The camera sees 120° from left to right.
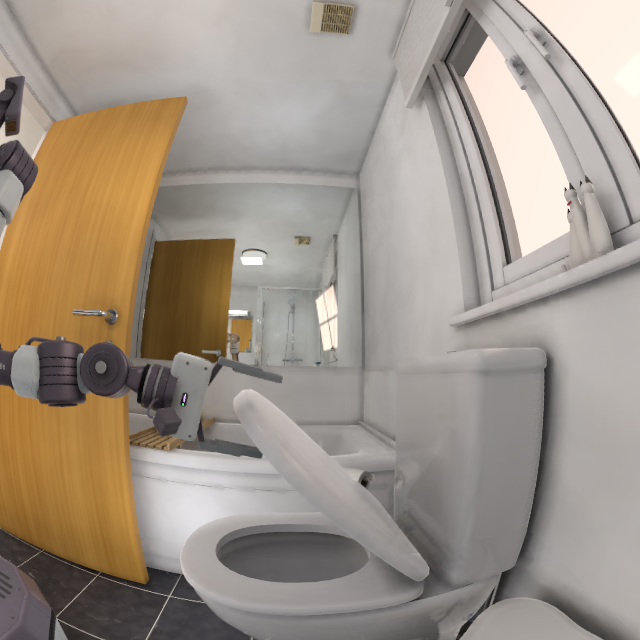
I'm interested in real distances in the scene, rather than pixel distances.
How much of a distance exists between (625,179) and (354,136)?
1.560m

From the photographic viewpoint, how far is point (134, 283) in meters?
0.863

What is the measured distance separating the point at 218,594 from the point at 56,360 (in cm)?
40.2

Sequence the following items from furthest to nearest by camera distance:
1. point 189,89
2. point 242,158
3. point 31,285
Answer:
point 242,158, point 189,89, point 31,285

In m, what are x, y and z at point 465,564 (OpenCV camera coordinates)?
(0.231, 0.388, 0.336)

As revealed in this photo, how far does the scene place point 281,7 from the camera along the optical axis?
2.402 ft

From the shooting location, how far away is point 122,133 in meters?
0.937

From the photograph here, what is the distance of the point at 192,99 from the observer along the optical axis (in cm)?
119.2

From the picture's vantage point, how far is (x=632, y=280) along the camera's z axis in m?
0.243

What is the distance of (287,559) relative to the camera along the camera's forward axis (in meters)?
0.566

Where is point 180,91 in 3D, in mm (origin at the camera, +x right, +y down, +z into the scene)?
(-702, -1150, 1122)

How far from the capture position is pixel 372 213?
1598mm

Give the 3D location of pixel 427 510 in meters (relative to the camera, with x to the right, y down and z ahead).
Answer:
(0.197, 0.349, 0.461)

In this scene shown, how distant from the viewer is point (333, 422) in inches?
63.87

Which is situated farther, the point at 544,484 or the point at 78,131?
the point at 78,131

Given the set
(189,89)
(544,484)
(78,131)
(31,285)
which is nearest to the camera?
(544,484)

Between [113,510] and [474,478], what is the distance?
105.0 centimetres

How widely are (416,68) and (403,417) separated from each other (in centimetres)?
109.3

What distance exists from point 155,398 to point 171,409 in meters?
0.051

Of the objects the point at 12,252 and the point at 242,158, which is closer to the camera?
the point at 12,252

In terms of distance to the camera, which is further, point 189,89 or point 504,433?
point 189,89

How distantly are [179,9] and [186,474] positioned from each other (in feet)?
5.808

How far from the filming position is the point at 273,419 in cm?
45.4
